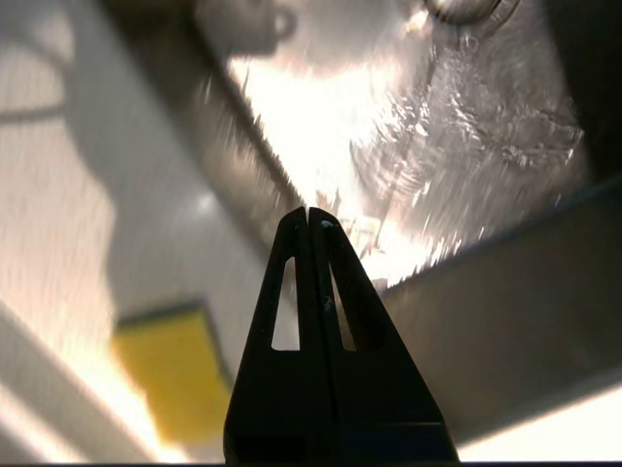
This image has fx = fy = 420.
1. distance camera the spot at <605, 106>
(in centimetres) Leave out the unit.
47.6
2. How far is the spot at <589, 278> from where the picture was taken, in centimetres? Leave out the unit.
40.9
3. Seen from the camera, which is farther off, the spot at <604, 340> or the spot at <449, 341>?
spot at <449, 341>
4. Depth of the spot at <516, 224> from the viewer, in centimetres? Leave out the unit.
50.3
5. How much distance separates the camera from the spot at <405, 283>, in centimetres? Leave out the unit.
51.7
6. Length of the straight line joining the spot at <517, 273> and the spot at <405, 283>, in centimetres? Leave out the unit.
11.9
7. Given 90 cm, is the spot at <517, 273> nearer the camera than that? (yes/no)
Yes.
